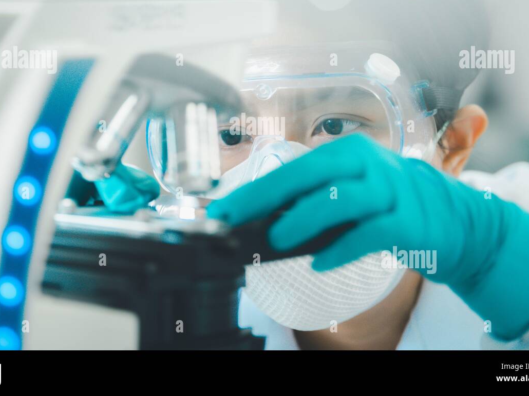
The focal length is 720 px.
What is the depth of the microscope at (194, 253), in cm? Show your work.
Opposite edges: (206, 71), (72, 300)
Physical span: about 12.7 cm
Span in pixels = sqrt((206 - 72)^2 + (300 - 71)^2) = 265 px
Distance = focal length * physical span / span in pixels = 720 * 12.7 / 265 = 34.5 cm
